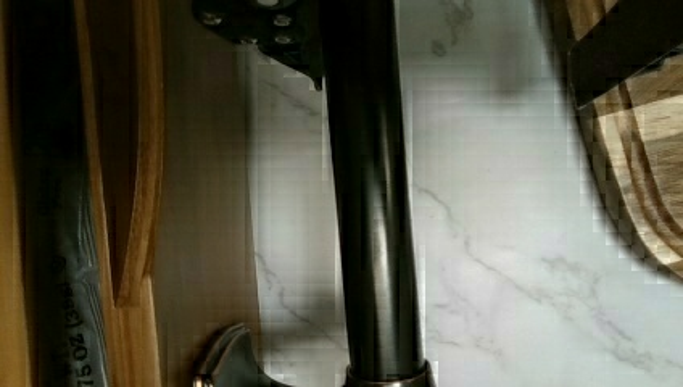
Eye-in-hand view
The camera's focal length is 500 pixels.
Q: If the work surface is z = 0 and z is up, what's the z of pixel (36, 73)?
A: Roughly 12.0cm.
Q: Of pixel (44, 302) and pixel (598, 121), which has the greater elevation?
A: Pixel (44, 302).
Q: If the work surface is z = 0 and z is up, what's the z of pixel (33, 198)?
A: Roughly 12.3cm.
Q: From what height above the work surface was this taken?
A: Roughly 22.2cm.
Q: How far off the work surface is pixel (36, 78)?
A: Roughly 12.0cm.
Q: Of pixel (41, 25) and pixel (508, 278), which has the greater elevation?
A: Pixel (41, 25).
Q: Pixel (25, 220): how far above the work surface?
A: Roughly 12.7cm.
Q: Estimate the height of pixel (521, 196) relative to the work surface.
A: Roughly 0.0cm.
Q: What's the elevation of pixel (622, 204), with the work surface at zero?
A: Roughly 1.5cm.
